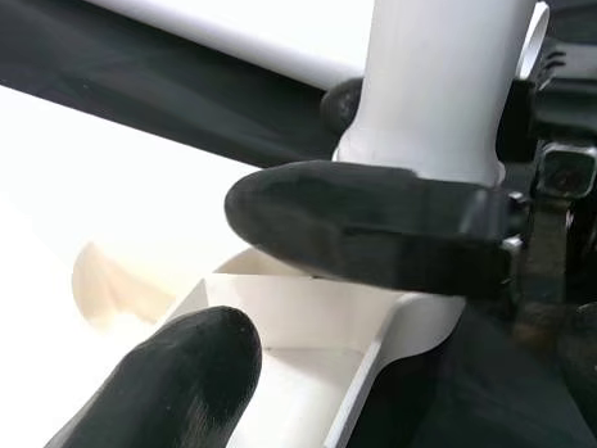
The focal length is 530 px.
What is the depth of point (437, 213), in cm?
10.2
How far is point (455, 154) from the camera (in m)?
0.13
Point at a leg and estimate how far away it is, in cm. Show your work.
Location: (438, 76)
Edge pixels: (367, 57), (508, 89)
Apparent size = √((508 - 367)² + (89 - 57)²) = 145 px
True size ≈ 3.6 cm
Distance = focal length · true size / apparent size = 530 · 3.6 / 145 = 13.2 cm
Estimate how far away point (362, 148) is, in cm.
14.3
